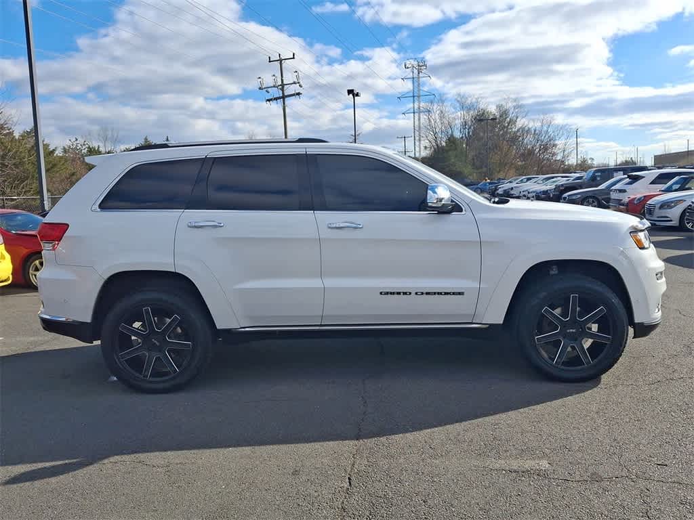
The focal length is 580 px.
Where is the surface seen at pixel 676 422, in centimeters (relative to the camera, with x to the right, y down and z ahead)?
(225, 111, 396)

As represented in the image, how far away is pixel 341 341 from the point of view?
20.6 feet

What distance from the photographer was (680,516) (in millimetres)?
2898

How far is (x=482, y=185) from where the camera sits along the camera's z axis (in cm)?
4972

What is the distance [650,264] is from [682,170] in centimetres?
1790

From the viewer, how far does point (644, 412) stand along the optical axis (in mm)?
4152

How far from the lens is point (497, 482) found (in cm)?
328

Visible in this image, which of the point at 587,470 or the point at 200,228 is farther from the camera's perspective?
the point at 200,228

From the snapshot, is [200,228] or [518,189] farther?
[518,189]

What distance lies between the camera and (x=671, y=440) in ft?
12.1

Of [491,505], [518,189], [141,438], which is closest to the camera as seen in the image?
[491,505]

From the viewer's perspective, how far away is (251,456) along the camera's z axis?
3.71 metres

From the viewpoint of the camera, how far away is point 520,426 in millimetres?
3986

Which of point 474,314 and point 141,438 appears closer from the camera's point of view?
point 141,438

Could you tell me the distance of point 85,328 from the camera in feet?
15.6

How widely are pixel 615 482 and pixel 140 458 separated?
2877mm

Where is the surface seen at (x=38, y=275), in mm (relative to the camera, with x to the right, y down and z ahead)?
(-2587, 134, 4863)

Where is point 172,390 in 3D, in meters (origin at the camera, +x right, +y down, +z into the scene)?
(-1.46, 1.09, 4.84)

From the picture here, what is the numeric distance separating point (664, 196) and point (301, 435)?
1569cm

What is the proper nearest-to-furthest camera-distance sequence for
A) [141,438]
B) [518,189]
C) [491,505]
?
[491,505] → [141,438] → [518,189]

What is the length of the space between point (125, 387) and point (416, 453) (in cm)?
274

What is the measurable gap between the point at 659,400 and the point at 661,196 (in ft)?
46.2

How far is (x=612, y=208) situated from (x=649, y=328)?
56.8 feet
